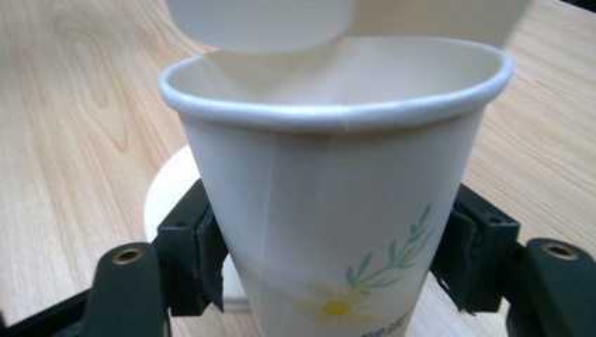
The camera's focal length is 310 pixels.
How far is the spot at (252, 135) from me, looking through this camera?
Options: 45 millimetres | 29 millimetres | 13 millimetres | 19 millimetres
45 millimetres
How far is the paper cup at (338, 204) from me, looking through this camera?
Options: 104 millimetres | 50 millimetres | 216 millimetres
50 millimetres
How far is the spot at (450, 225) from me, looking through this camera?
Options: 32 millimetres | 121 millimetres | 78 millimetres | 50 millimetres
78 millimetres
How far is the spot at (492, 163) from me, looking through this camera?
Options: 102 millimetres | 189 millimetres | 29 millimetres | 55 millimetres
189 millimetres
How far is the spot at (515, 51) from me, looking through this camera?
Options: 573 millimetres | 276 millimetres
276 millimetres
